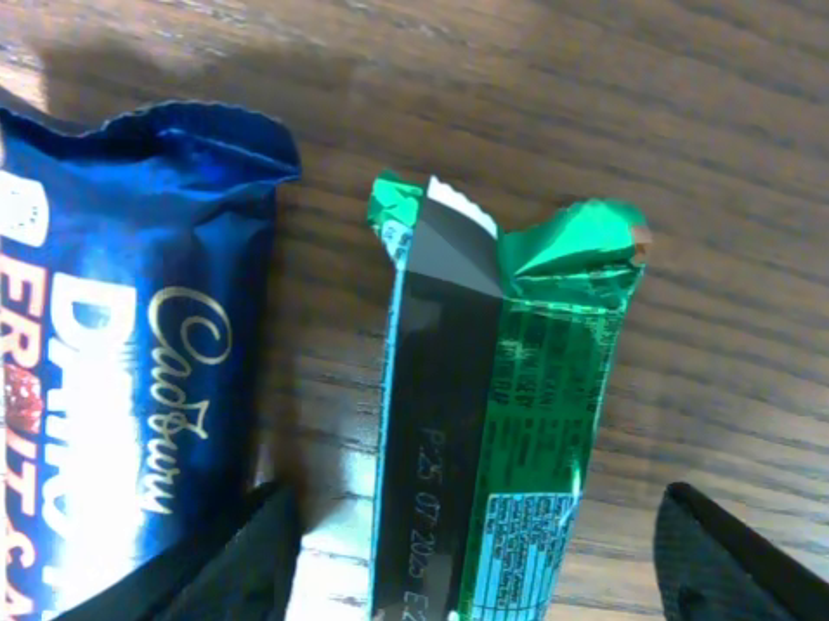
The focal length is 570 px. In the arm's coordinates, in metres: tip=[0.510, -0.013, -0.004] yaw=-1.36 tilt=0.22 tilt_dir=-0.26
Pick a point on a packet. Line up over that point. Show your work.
Packet: pixel (509, 297)
Going straight down, the gripper lands at: (467, 512)
Offset right in the picture ≈ 0.004 m
Offset up in the picture ≈ 0.041 m
Picture right, in the arm's axes = (cos(yaw), sin(yaw)) = (cos(-1.36), sin(-1.36)) = (0.209, -0.978)
Picture up, in the arm's axes = (-sin(yaw), cos(yaw)) = (0.978, 0.209)
Move = offset right × picture right + offset up × picture up = 0.004 × (0.209, -0.978) + 0.041 × (0.978, 0.209) = (0.041, 0.005) m
New position = tip + move = (0.510, -0.013) + (0.041, 0.005) = (0.551, -0.008) m
Length of the move = √(0.041² + 0.005²) = 0.041 m
Lined up to begin with (within 0.02 m)? 0.041 ≥ 0.02, so no
